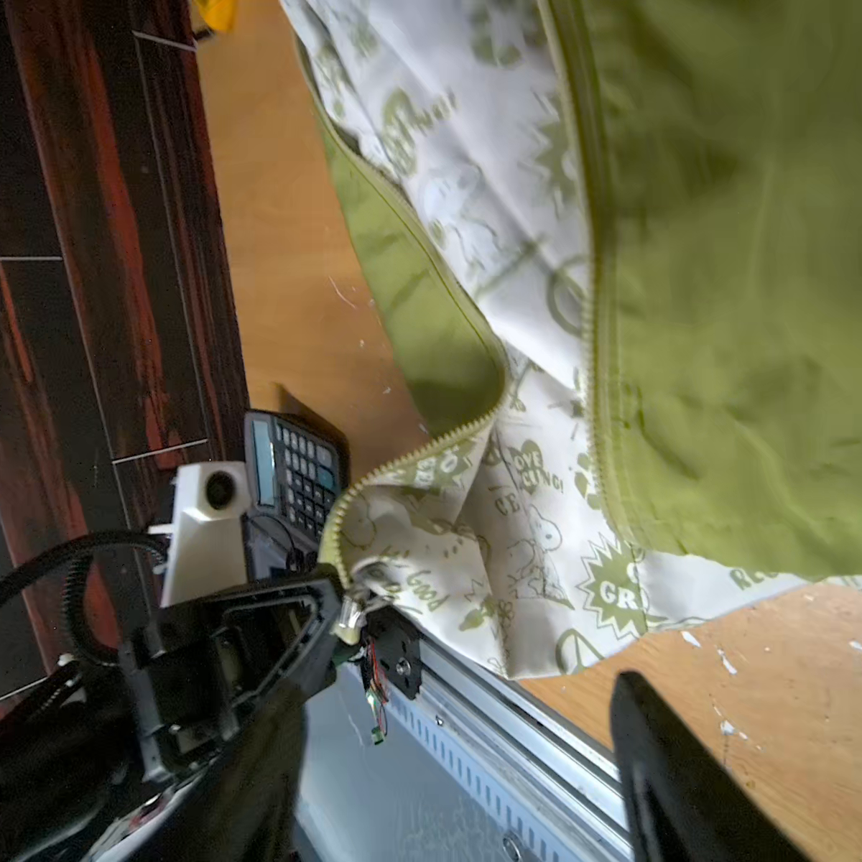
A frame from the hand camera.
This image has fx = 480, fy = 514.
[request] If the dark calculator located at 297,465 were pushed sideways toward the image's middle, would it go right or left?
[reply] right
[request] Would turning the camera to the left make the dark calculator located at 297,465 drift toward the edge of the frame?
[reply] no
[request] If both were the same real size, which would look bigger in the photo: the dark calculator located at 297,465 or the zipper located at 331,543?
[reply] the zipper
